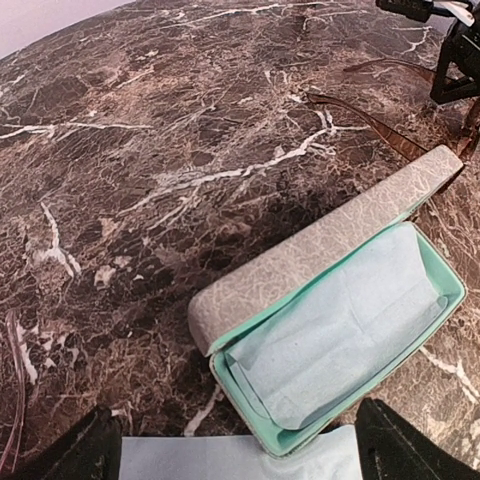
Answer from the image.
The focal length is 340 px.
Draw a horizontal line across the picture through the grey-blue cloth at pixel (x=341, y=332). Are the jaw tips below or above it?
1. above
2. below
2.
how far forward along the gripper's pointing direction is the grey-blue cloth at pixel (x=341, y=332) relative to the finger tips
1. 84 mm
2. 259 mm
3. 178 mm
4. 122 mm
1.
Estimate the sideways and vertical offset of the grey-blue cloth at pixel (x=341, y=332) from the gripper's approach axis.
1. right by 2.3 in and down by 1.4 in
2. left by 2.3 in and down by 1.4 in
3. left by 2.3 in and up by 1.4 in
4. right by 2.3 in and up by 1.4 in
1.
